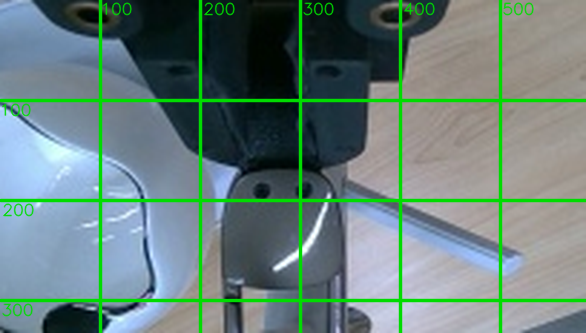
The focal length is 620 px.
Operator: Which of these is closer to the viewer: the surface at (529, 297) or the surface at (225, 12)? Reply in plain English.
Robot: Looks like the surface at (225, 12).
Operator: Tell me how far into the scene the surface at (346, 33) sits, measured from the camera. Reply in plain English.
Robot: Somewhere near 78 millimeters.
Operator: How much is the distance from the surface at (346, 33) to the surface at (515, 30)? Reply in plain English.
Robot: About 235 millimeters.
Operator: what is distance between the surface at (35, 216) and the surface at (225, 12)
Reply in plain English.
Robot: Just about 286 millimeters.
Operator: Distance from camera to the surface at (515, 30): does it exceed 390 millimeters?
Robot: no
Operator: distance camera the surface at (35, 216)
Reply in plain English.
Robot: That's 339 millimeters.
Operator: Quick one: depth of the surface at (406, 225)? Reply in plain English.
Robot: 163 millimeters from the camera.
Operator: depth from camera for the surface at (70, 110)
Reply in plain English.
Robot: 252 millimeters or so.
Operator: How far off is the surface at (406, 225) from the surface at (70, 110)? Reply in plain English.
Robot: 152 millimeters or so.
